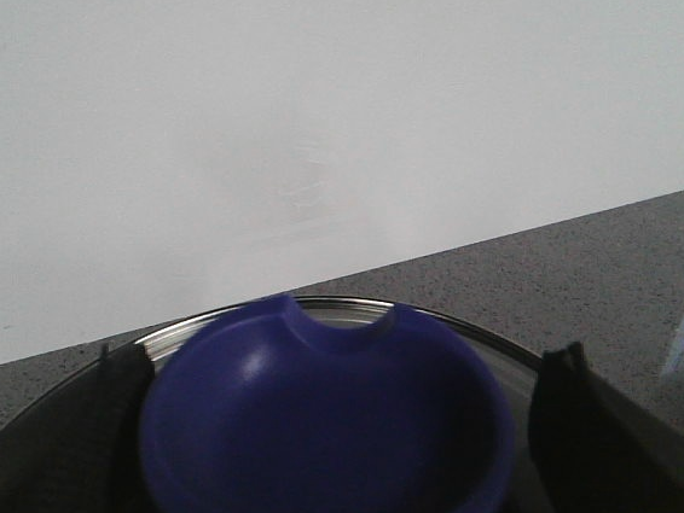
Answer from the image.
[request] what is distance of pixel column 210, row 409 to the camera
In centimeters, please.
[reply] 10.8
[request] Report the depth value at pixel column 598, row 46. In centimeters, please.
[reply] 44.9
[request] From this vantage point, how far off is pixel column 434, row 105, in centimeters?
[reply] 41.1
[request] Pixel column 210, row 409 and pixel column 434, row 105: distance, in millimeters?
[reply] 342
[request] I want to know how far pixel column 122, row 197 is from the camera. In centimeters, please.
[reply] 35.2
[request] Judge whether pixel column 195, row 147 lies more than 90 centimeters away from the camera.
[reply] no
